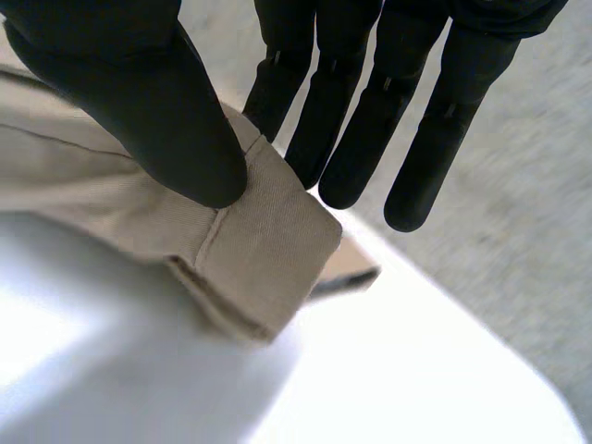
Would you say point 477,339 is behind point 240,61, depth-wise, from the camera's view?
No.
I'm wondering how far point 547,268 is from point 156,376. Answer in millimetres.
575 mm.
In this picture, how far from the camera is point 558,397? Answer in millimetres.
531 mm.
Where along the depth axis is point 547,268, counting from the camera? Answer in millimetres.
541 mm.
